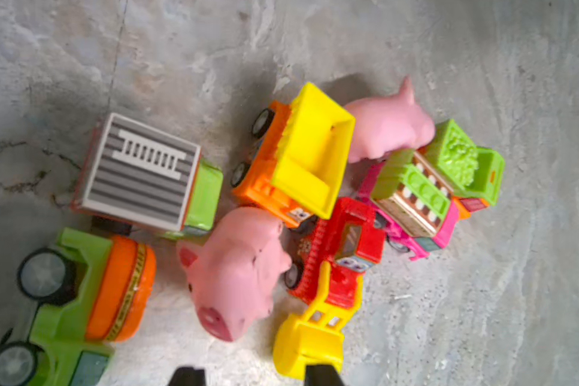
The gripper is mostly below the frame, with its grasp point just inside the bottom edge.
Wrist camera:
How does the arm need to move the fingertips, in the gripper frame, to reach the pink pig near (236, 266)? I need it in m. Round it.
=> 0.01 meters to the left, 0.00 meters up, 0.04 meters forward
